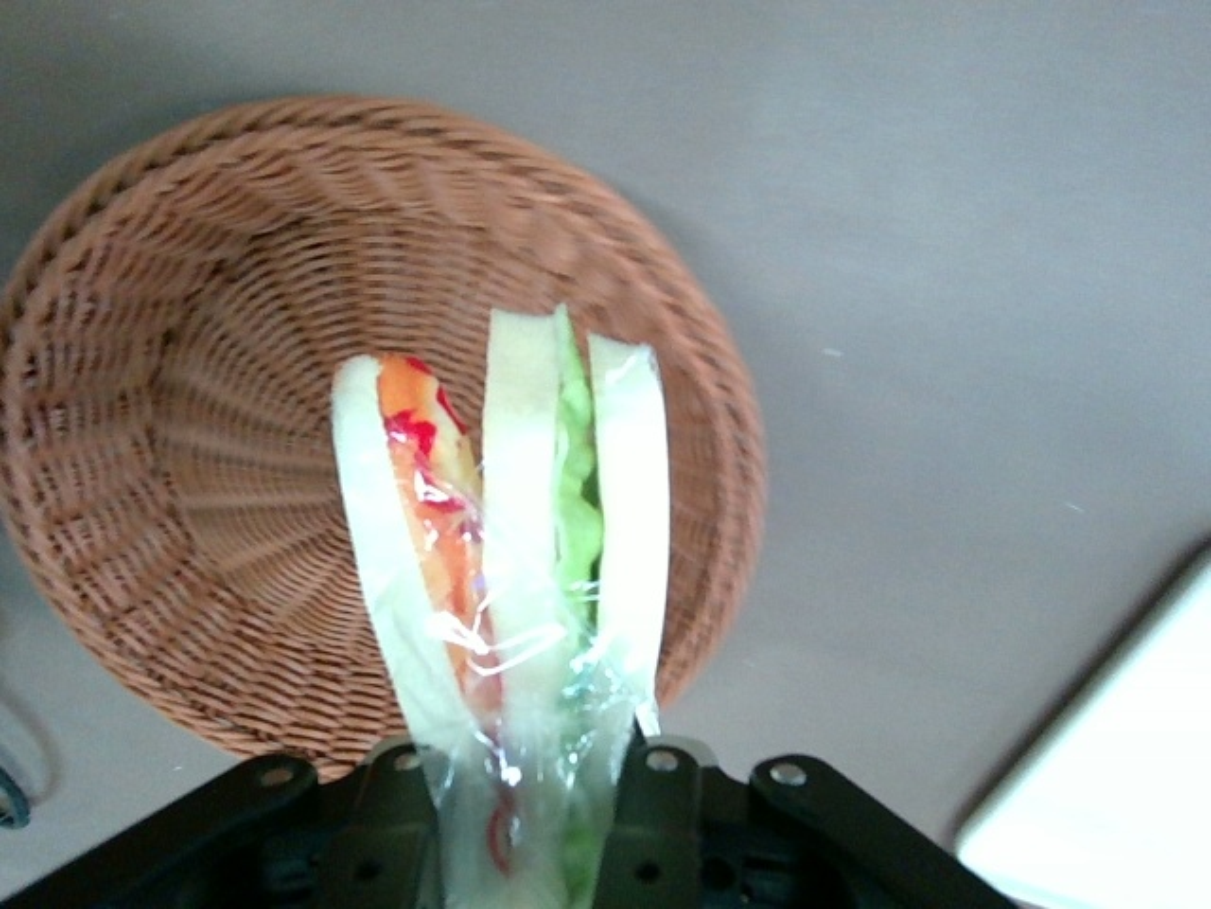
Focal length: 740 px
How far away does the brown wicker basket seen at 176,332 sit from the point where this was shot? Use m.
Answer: 0.297 m
